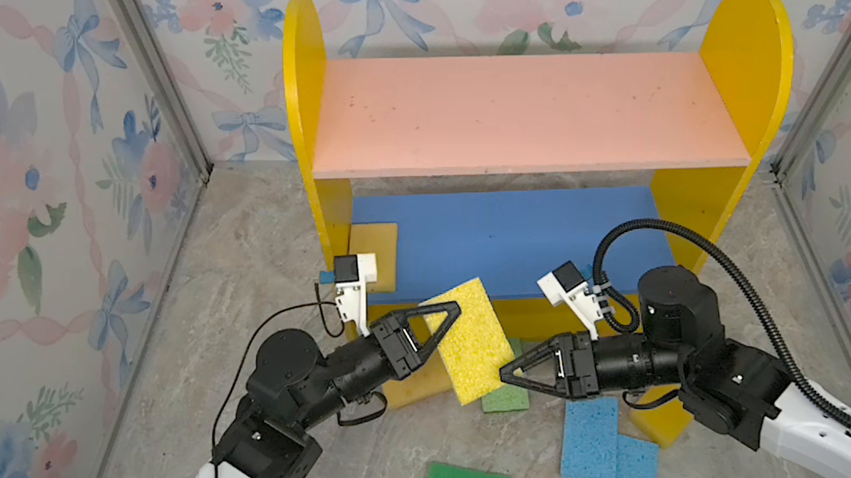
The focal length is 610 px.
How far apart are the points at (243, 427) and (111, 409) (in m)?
0.506
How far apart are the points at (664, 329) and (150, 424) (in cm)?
75.1
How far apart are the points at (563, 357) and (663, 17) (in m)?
0.675
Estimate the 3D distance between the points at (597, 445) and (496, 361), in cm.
29.1
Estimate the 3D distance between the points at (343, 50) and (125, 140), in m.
0.391
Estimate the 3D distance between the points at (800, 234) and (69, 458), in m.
1.288
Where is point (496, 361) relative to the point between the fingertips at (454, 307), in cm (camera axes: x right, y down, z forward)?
4.6, 5.7, -2.0
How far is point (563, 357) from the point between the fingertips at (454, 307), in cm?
13.8
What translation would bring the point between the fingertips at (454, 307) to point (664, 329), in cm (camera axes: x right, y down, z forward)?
20.0, 0.7, -10.6
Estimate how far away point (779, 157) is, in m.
1.240
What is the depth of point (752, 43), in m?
0.616
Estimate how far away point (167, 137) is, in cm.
114.5
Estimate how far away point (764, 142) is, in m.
0.658
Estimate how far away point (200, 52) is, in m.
1.064
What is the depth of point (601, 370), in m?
0.622
